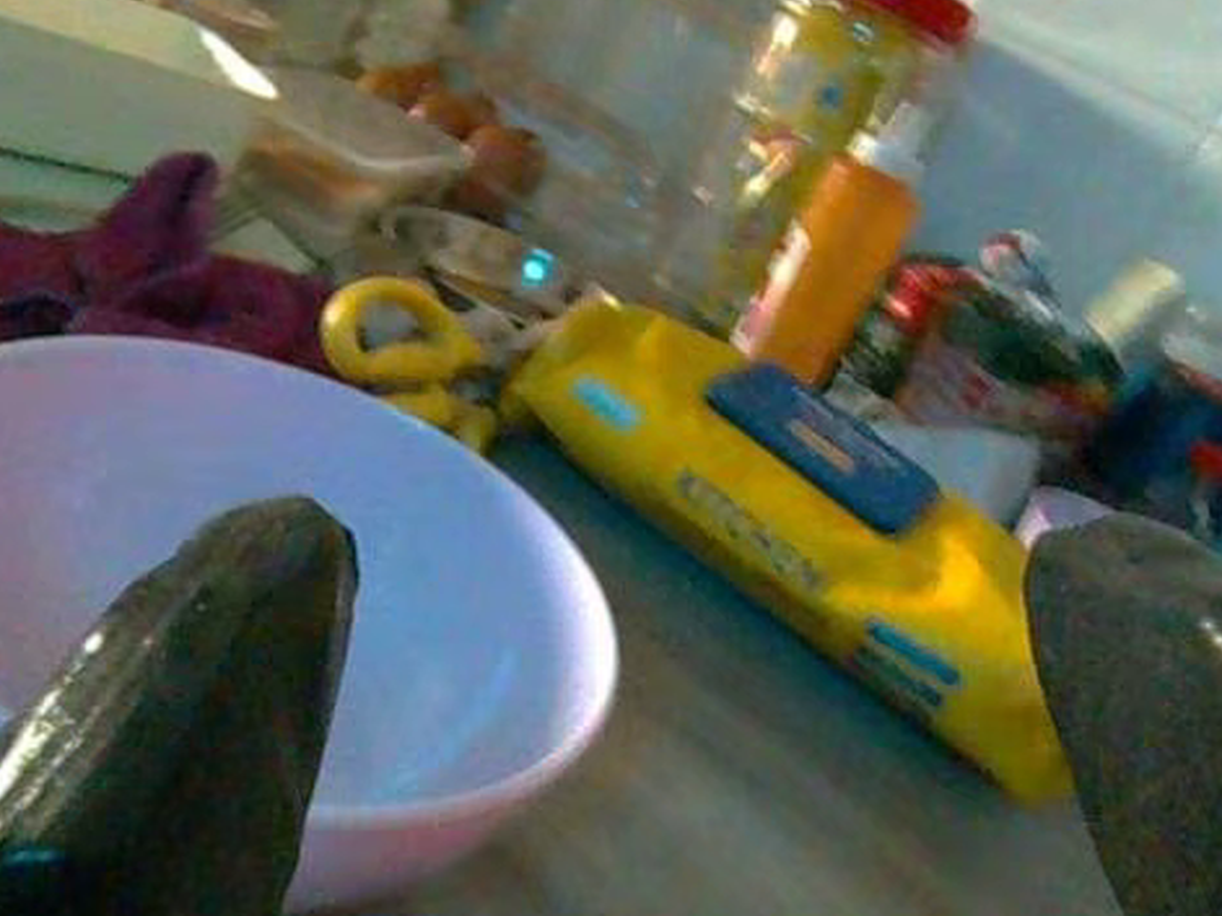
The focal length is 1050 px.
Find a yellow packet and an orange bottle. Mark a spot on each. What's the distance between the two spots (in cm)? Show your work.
Yellow packet: at (919, 605), depth ≈ 32.5 cm
Orange bottle: at (854, 221), depth ≈ 48.3 cm
Gap across the image ≈ 16.6 cm
Depth gap = 48.3 − 32.5 = 15.8 cm
Distance = √(gap across the image² + depth gap²) = √(16.6² + 15.8²) = 22.9 cm
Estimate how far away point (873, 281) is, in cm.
49.3
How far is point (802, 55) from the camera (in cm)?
60.2
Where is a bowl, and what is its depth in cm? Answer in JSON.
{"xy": [19, 476], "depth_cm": 21.4}
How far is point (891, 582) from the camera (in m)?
0.332
